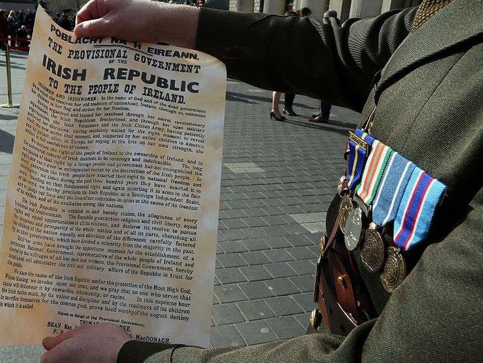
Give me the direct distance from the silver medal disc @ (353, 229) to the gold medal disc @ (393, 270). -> 0.092m
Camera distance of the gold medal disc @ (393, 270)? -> 0.549m
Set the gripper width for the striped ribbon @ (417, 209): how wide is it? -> 0.028m
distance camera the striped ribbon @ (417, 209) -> 0.520m
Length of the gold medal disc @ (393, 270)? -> 0.039m
